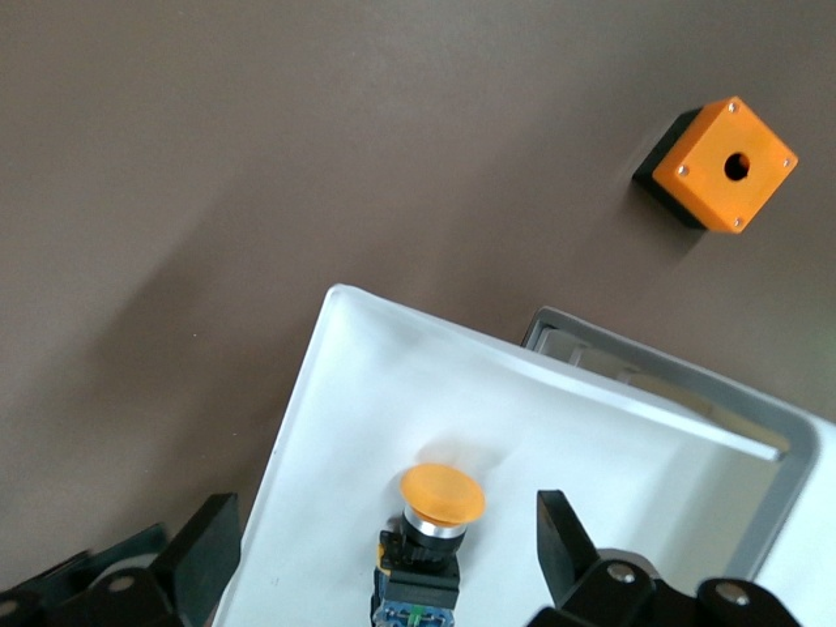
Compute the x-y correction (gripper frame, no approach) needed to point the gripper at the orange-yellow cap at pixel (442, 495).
Move 0.020 m right and 0.026 m down.
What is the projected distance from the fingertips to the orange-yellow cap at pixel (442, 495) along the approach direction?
Roughly 0.055 m ahead of the tips.
